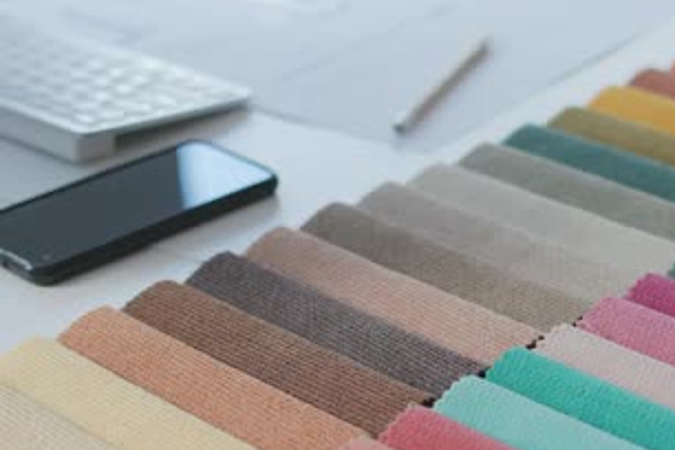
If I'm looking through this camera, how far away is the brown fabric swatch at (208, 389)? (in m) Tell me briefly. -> Somewhere near 1.03 m.
